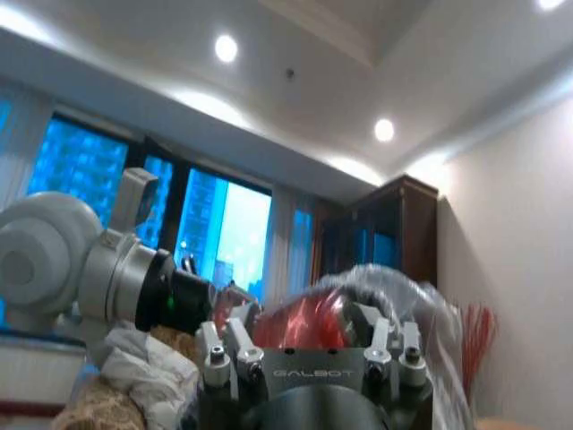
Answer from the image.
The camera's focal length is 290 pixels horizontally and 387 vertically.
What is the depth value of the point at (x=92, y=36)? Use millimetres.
2070 millimetres
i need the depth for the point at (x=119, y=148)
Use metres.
2.775 metres
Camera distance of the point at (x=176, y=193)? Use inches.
115.5 inches
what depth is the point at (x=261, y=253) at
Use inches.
126.6 inches
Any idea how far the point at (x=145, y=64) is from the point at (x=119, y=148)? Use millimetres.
878 millimetres
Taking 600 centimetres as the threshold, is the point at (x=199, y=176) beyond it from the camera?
no
